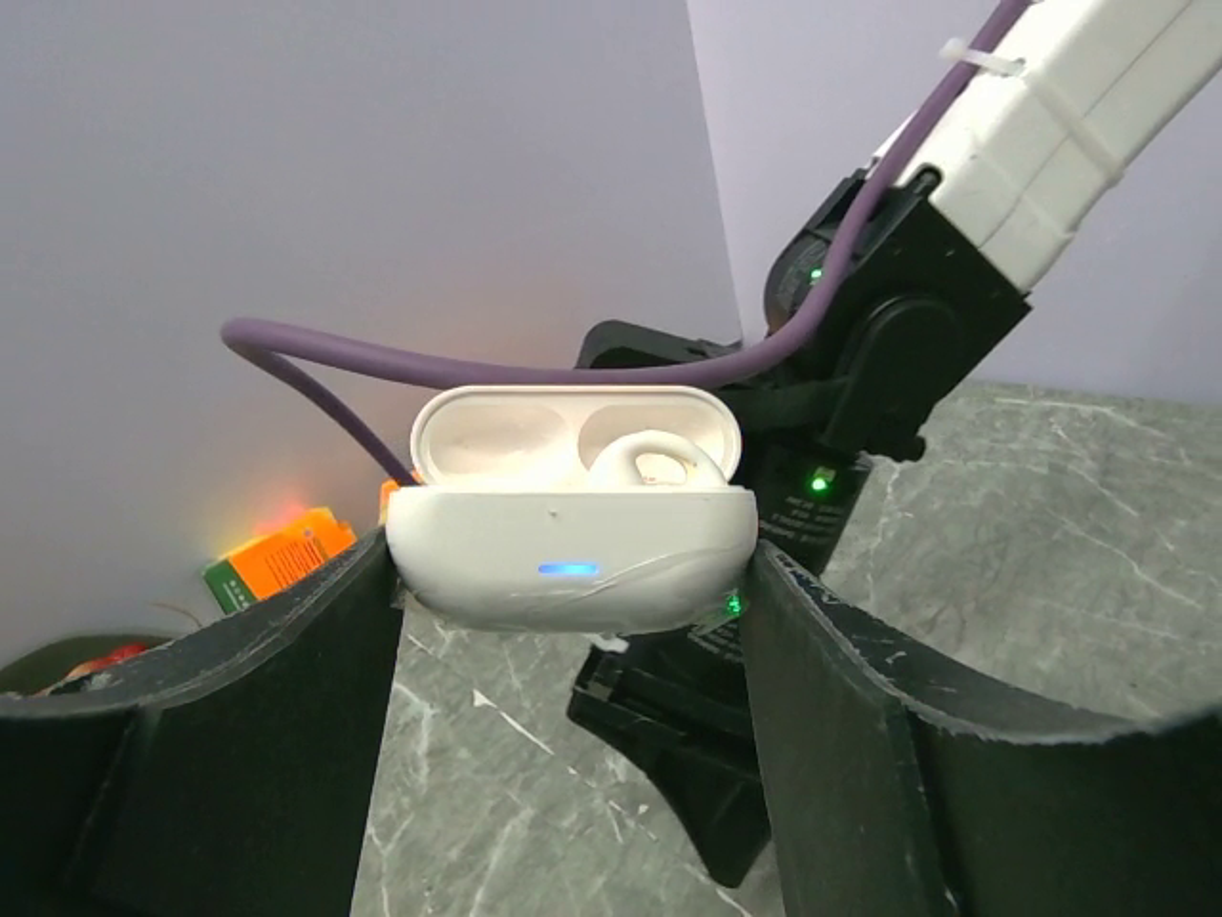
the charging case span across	6.4 centimetres
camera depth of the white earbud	13.7 centimetres
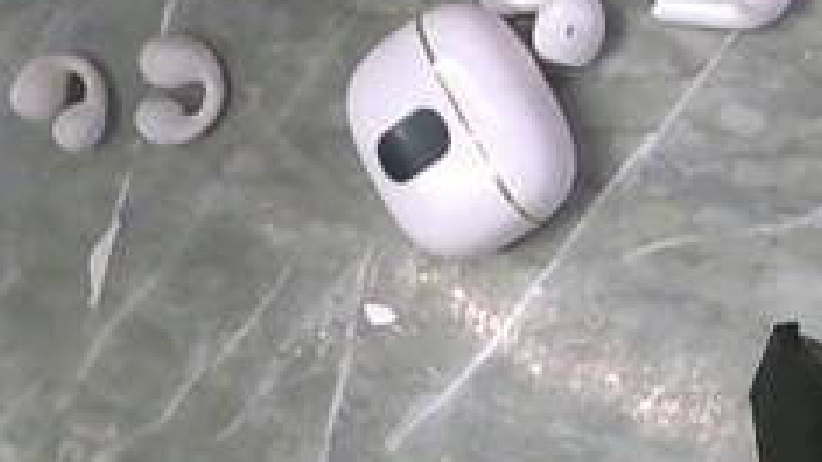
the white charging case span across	4.5 centimetres
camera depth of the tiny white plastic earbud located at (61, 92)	37.2 centimetres
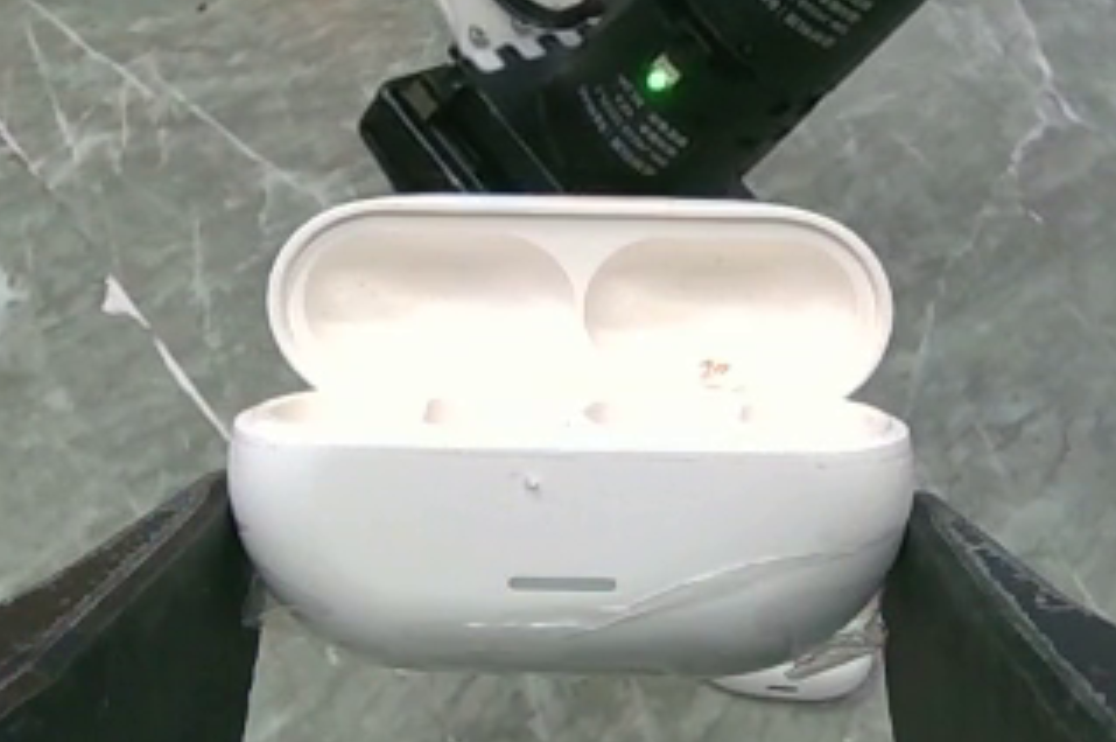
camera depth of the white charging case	12.5 centimetres
